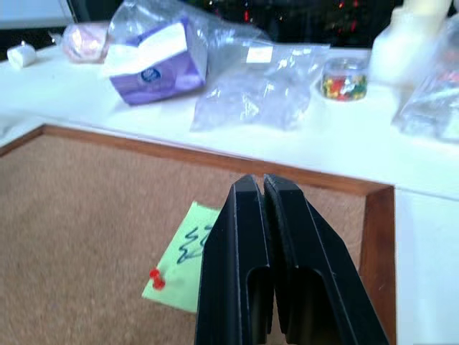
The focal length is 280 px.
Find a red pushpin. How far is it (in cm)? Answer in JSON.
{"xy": [155, 274], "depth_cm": 17.0}
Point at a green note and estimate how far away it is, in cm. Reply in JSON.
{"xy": [179, 266], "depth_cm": 17.5}
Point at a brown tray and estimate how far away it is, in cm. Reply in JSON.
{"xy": [93, 211], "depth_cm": 22.1}
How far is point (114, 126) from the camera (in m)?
0.364
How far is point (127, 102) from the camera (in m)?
0.396
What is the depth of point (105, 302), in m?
0.159
